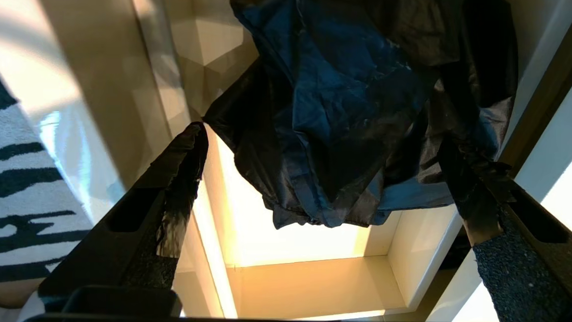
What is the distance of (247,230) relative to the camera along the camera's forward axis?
328mm

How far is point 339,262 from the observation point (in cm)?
37.5

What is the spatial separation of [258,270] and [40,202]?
55.4 centimetres

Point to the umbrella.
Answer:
(353, 102)

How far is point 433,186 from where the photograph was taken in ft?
0.581

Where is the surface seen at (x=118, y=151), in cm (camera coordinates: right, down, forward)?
(-6.1, -0.4, 11.7)

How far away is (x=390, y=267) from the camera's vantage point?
1.222 ft

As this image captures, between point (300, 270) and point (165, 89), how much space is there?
278mm

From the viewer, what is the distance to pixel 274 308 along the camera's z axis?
32.6 centimetres

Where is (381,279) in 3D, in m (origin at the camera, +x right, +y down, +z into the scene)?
(0.110, 0.136, 0.361)

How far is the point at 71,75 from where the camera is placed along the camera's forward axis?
0.297 ft

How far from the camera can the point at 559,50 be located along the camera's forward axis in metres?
0.151

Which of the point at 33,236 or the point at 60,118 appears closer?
the point at 60,118

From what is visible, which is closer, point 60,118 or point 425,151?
point 60,118

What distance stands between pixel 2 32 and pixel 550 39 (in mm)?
213

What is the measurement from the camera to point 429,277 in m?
0.303

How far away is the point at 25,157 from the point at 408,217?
65.6 cm

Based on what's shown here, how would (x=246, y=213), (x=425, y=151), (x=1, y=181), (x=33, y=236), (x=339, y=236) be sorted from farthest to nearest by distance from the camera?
(x=33, y=236), (x=1, y=181), (x=339, y=236), (x=246, y=213), (x=425, y=151)
